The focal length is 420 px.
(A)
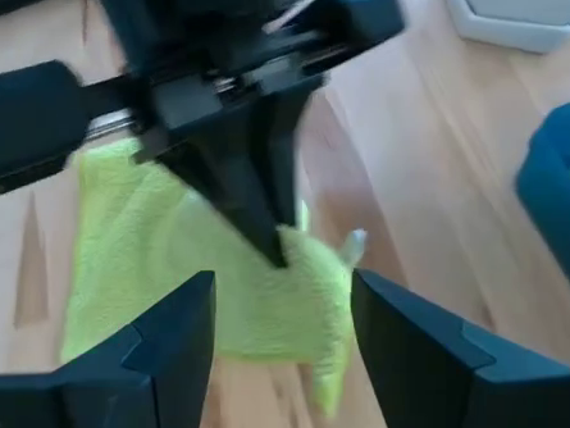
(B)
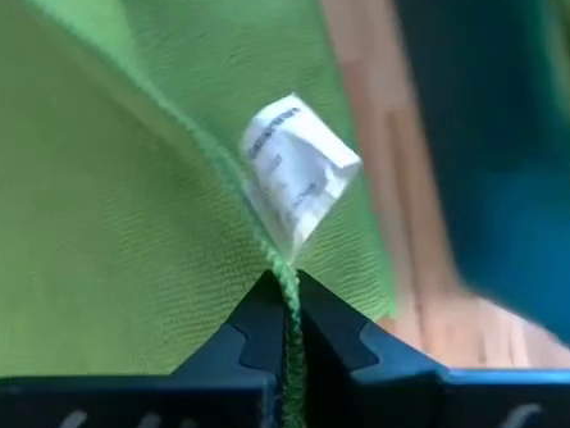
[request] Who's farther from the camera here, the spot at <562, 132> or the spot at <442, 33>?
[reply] the spot at <442, 33>
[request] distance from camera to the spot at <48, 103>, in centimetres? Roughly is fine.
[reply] 14 cm
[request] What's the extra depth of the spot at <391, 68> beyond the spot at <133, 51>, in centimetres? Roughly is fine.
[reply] 3 cm
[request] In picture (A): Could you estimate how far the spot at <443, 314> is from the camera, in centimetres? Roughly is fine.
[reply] 8 cm
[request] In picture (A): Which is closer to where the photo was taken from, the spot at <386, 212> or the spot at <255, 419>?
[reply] the spot at <255, 419>
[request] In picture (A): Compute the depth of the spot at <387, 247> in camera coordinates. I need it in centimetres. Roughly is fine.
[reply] 31 cm
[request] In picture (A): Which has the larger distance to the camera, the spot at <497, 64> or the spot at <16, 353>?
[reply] the spot at <497, 64>
